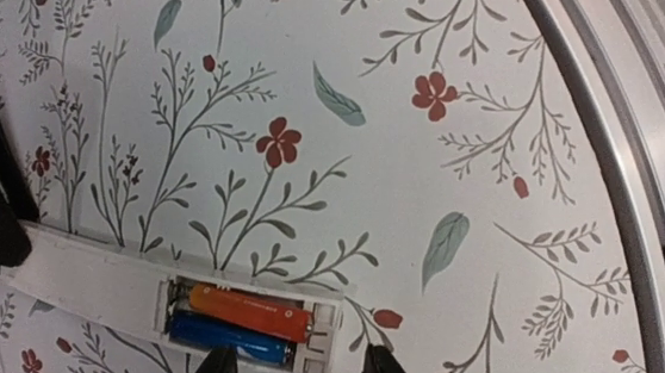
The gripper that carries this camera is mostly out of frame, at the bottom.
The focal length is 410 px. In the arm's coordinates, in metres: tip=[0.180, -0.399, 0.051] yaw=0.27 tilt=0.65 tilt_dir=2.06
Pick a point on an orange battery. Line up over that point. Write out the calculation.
Orange battery: at (256, 314)
Spot straight below the gripper: (317, 335)
Offset right in the picture ≈ -0.018 m
Offset up in the picture ≈ 0.008 m
Picture right, in the arm's axes = (cos(yaw), sin(yaw)) = (cos(0.27), sin(0.27)) = (0.964, 0.267)
Picture up, in the arm's axes = (-sin(yaw), cos(yaw)) = (-0.267, 0.964)
Move = offset right * picture right + offset up * picture up = -0.018 * (0.964, 0.267) + 0.008 * (-0.267, 0.964) = (-0.019, 0.003) m
New position = tip + move = (0.180, -0.399) + (-0.019, 0.003) = (0.161, -0.396) m
Distance to move = sqrt((-0.019)^2 + 0.003^2) = 0.019 m
Lined up to begin with (within 0.02 m)? 0.019 < 0.02, so yes
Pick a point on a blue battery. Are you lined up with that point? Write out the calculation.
Blue battery: at (198, 329)
Spot straight below the gripper: (317, 335)
Offset right in the picture ≈ -0.039 m
Offset up in the picture ≈ 0.000 m
Picture right, in the arm's axes = (cos(yaw), sin(yaw)) = (cos(0.27), sin(0.27)) = (0.964, 0.267)
Picture up, in the arm's axes = (-sin(yaw), cos(yaw)) = (-0.267, 0.964)
Move = offset right * picture right + offset up * picture up = -0.039 * (0.964, 0.267) + 0.000 * (-0.267, 0.964) = (-0.038, -0.010) m
New position = tip + move = (0.180, -0.399) + (-0.038, -0.010) = (0.142, -0.409) m
Distance to move = sqrt((-0.038)^2 + (-0.010)^2) = 0.039 m
Lined up (within 0.02 m)? 0.039 >= 0.02, so no
